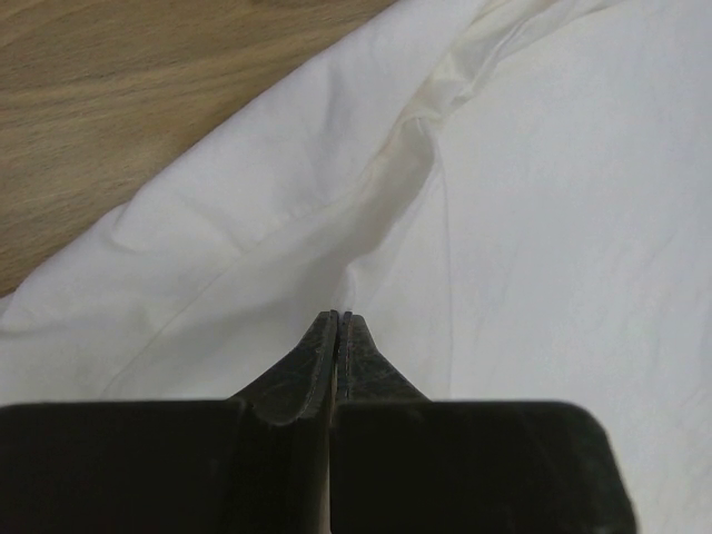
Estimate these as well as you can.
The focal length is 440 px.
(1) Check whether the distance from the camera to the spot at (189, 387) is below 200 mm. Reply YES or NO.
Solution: YES.
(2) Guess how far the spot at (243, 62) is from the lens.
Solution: 157 mm.
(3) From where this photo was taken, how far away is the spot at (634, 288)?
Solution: 232 mm.
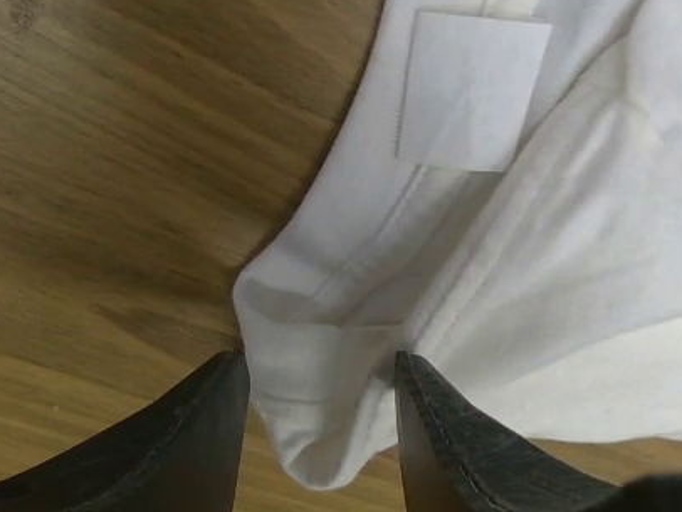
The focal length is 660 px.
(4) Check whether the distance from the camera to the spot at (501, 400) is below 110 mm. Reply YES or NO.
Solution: NO.
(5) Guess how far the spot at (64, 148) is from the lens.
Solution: 133 mm.
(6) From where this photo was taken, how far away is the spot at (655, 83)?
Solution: 134 mm.
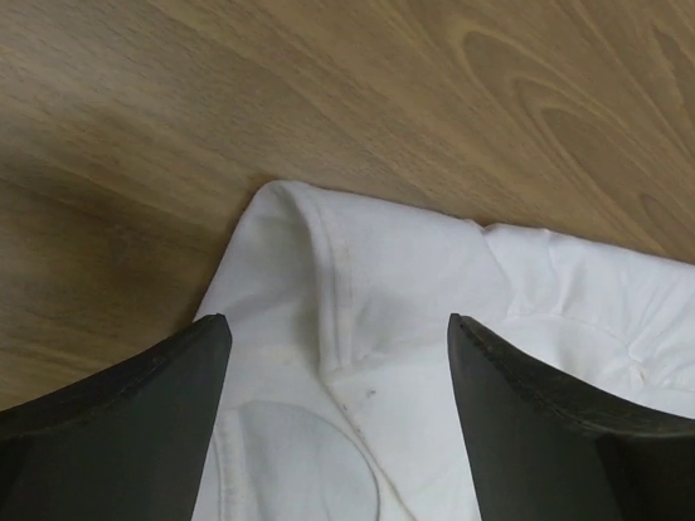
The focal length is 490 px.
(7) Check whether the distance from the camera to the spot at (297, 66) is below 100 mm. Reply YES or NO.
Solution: NO.
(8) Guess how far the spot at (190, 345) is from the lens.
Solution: 119 mm.
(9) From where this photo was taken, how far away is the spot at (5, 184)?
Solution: 142 mm.
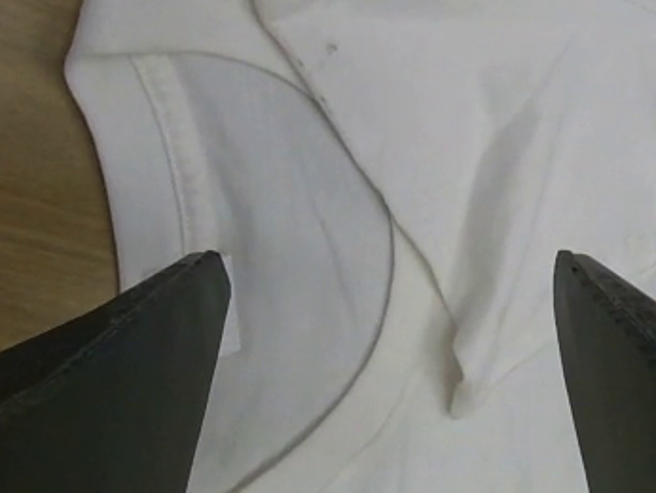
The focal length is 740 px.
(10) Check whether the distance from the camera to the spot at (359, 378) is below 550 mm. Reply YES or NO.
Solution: YES.
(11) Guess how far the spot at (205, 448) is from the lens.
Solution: 248 mm.
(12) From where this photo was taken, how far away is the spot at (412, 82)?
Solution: 262 mm.
